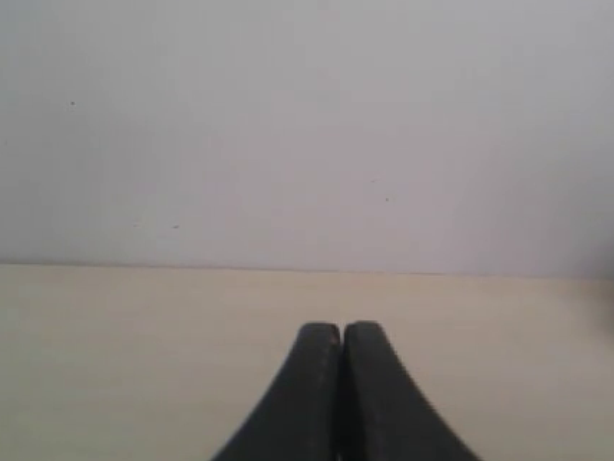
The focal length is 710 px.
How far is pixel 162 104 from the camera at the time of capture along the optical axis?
2.198ft

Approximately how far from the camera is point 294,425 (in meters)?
0.09

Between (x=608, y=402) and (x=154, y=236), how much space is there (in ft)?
1.45

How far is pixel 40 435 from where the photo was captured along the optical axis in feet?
1.62

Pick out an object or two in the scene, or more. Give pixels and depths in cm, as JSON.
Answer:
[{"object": "table", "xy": [55, 364], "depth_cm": 56.9}]

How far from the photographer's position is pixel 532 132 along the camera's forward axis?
2.179ft

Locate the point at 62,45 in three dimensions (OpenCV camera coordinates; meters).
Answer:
(-0.223, -0.169, 0.648)

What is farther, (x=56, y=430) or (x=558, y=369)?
(x=558, y=369)

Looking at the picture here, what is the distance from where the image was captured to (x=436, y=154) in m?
0.68

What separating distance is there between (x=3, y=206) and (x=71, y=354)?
20.6 cm

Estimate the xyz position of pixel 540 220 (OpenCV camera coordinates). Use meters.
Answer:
(0.235, -0.010, 0.706)

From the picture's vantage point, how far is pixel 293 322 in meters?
0.64

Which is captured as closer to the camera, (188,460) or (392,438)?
(392,438)

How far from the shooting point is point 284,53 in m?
0.64

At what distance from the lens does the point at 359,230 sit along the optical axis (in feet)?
2.36

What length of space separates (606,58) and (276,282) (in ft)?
1.24

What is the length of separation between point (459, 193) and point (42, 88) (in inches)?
16.14

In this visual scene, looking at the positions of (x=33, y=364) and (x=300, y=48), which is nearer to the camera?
(x=33, y=364)
